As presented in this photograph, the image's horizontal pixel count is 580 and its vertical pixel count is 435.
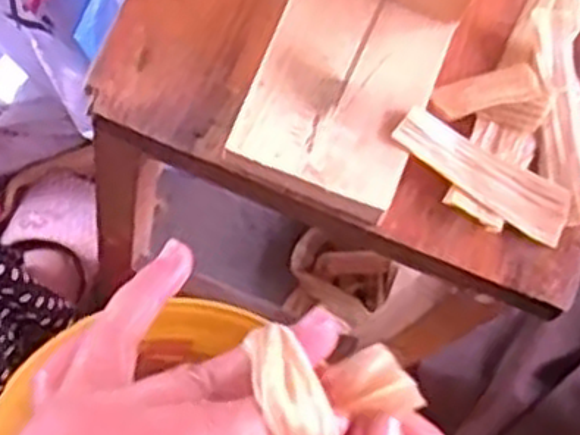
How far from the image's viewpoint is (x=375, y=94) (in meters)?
0.438

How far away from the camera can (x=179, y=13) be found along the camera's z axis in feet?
1.476

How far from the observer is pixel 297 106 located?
430mm

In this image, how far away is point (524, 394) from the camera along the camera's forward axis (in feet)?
2.284

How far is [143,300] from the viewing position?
0.335 metres

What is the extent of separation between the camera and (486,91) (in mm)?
449

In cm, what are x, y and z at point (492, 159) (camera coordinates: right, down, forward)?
(8.9, -2.6, 44.2)

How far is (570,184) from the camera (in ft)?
1.473

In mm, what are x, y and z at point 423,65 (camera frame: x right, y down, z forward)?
(60, -69, 450)

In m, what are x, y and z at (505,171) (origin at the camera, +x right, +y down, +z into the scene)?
(0.095, -0.021, 0.443)

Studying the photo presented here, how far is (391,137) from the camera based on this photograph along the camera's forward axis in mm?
428

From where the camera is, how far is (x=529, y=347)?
2.306 ft
